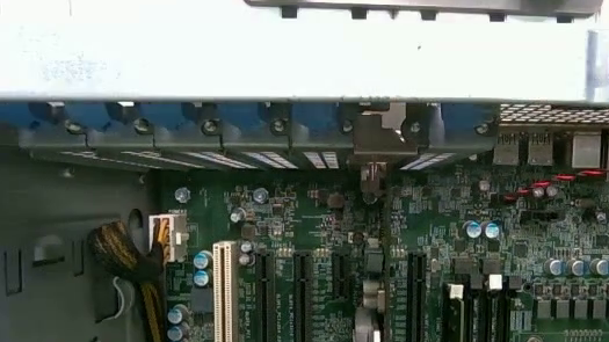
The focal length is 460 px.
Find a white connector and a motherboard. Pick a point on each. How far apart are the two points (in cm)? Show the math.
White connector: at (178, 220), depth ≈ 23.0 cm
Motherboard: at (517, 293), depth ≈ 25.1 cm
Offset in the image plane ≈ 18.3 cm
Depth offset = 25.1 - 23.0 = 2.1 cm
Straight-line distance = sqrt(offset in the image plane^2 + depth offset^2) = sqrt(18.3^2 + 2.1^2) = 18.4 cm
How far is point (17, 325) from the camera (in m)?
0.146
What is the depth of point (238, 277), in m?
0.245
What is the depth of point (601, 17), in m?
0.263
